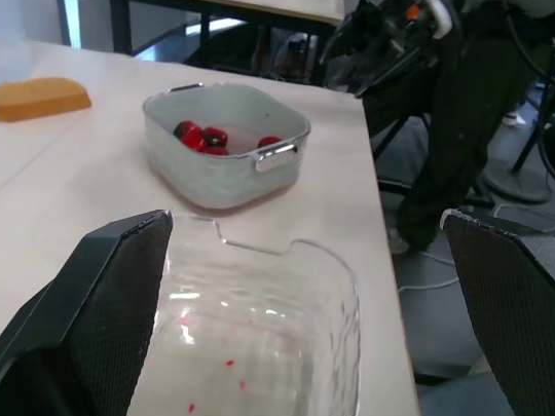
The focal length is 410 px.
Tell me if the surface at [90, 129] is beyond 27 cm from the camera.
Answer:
Yes
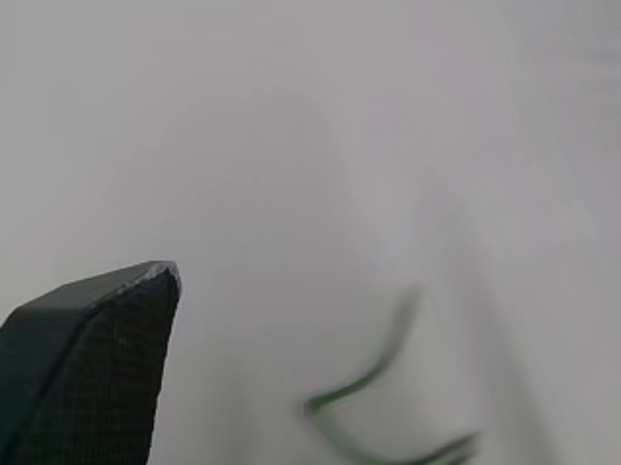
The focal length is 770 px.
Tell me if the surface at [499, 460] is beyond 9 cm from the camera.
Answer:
Yes
